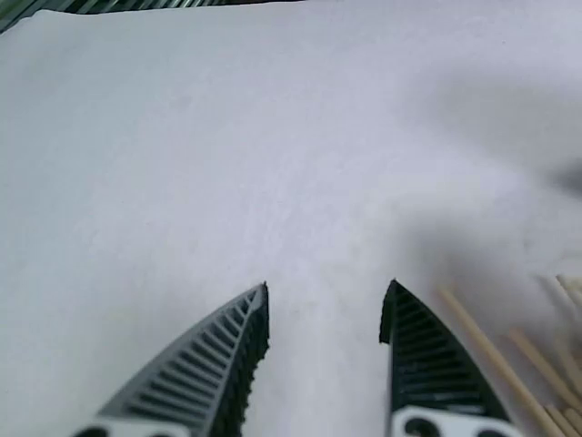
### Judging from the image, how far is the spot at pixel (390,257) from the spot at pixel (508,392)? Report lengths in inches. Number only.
3.2

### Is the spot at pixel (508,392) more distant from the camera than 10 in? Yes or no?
No.

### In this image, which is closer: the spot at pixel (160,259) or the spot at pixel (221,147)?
spot at pixel (160,259)

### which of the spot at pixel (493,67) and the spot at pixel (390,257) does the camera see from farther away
spot at pixel (493,67)

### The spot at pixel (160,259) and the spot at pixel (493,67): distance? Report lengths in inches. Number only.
10.6

